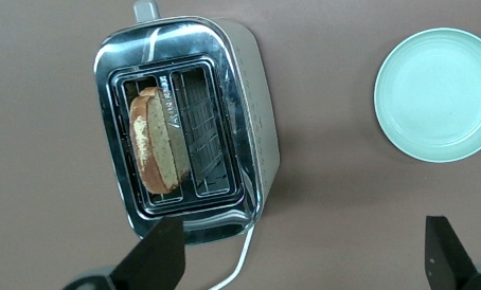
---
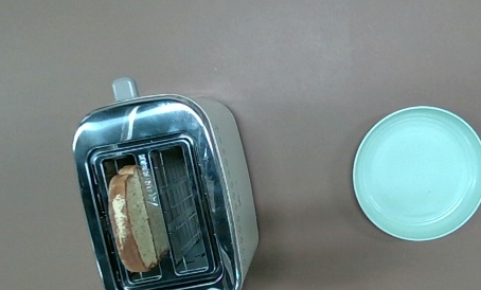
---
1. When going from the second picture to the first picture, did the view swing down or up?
down
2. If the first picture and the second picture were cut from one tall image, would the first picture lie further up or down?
down
